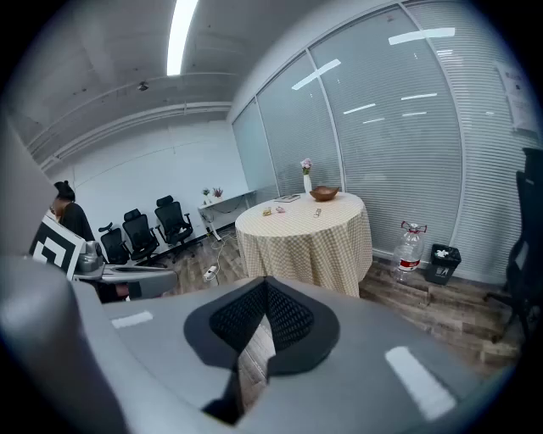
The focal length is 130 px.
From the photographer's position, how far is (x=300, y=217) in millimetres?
757

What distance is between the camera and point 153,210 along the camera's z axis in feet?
6.718

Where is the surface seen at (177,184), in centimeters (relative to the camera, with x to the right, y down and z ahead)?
(-186.4, -63.3, 222.2)

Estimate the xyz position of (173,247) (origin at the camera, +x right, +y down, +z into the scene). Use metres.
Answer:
(-2.026, 0.674, 2.275)

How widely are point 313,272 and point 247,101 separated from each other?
2.625 m

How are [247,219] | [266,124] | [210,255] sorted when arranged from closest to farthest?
[247,219] → [266,124] → [210,255]

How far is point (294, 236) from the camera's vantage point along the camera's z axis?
575mm

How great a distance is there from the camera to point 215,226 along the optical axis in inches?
103.02

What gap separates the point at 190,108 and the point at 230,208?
2213mm

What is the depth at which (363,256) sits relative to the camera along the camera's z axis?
2.468 ft

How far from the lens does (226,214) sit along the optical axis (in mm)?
2693

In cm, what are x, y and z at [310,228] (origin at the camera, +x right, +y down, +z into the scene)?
(19.5, 6.1, 59.9)

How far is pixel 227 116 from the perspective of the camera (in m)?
2.421

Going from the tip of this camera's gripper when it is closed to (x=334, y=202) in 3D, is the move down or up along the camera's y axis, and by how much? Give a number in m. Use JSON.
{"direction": "up", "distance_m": 0.153}

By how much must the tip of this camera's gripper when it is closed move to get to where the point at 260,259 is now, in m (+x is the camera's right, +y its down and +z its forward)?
(-0.051, 0.216, 0.652)

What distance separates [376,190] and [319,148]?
28.93 inches

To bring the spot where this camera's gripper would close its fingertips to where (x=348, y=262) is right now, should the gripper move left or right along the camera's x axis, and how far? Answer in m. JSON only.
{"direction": "right", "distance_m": 0.414}

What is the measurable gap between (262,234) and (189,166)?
8.327 feet

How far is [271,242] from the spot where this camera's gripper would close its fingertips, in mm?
521

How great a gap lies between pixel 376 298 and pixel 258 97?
112.66 inches

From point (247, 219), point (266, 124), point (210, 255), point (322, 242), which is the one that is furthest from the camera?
point (210, 255)

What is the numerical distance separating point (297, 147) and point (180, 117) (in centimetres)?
264.2

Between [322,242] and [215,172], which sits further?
[215,172]

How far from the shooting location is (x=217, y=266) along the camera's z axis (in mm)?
1615

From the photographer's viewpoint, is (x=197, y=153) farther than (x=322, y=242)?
Yes

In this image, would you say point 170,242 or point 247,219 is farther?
point 170,242

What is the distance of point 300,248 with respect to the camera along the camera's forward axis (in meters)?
0.600
